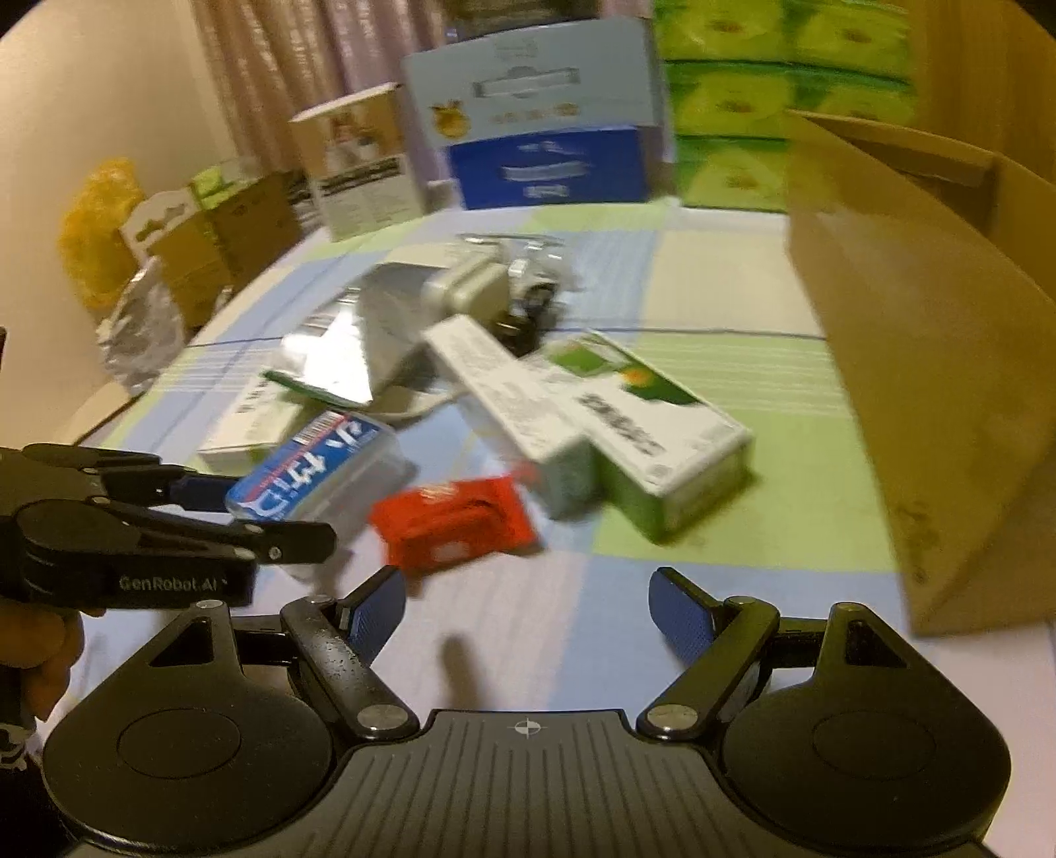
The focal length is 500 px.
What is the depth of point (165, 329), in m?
0.942
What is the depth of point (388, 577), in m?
0.118
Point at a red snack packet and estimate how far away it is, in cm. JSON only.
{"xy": [456, 521], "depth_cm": 19.3}
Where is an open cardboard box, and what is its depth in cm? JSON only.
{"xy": [924, 369], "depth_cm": 13.3}
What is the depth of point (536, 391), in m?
0.214
